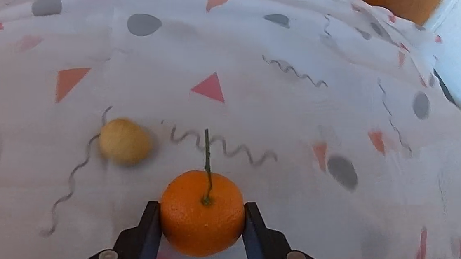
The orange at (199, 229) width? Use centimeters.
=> 3.5
